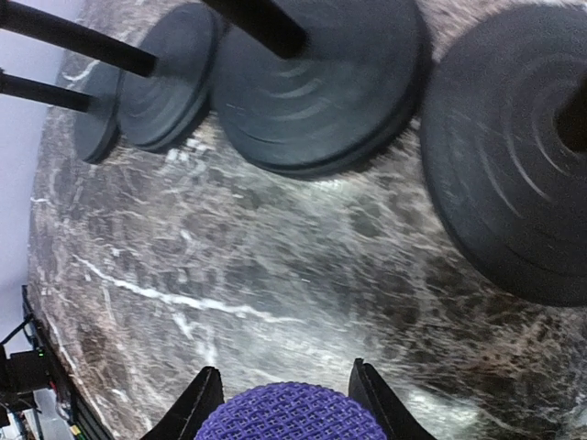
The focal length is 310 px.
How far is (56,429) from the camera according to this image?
40.3cm

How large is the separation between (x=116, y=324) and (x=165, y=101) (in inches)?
7.27

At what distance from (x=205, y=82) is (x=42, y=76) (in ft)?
1.677

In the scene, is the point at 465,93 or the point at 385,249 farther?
the point at 385,249

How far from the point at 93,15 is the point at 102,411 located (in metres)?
0.528

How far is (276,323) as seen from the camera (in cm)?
14.5

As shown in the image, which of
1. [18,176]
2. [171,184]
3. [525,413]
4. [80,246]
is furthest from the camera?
[18,176]

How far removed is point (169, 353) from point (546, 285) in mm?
210

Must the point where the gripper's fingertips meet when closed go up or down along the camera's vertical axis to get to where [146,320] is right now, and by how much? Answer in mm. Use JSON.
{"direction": "down", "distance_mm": 20}

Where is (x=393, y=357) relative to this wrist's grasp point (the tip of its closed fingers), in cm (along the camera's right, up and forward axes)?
(4.4, -0.4, 2.1)

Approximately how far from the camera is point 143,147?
0.190m

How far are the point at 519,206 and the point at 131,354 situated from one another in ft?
0.871

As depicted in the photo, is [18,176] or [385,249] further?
[18,176]

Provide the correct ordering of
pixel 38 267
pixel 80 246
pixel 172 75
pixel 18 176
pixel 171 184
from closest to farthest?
pixel 172 75 < pixel 171 184 < pixel 80 246 < pixel 38 267 < pixel 18 176

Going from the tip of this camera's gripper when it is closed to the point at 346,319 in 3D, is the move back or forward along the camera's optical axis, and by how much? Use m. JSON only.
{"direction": "forward", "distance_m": 0.033}

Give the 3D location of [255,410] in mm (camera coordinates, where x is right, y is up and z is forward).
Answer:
(-7, -42, 61)

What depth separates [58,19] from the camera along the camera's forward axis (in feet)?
0.377

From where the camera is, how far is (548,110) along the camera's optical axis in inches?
2.76

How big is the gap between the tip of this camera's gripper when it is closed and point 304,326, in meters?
0.045

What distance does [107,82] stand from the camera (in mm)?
228

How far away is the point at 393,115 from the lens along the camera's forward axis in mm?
105

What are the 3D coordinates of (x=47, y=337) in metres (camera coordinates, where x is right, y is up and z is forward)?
(-0.371, -0.183, 0.369)

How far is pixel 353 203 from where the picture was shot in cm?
12.7

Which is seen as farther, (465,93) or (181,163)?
(181,163)

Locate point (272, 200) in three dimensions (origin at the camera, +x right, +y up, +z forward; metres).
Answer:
(-0.006, 0.010, 0.149)

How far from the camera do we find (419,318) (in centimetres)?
11.0

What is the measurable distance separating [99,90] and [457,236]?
29.5 cm
